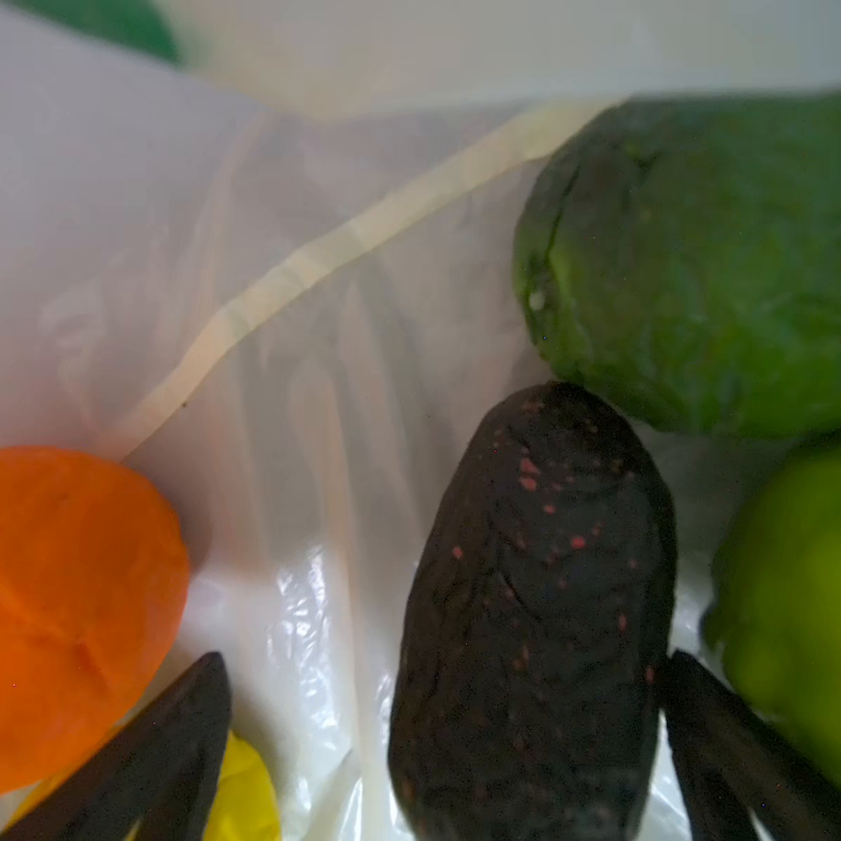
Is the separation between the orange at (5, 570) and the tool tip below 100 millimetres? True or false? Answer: true
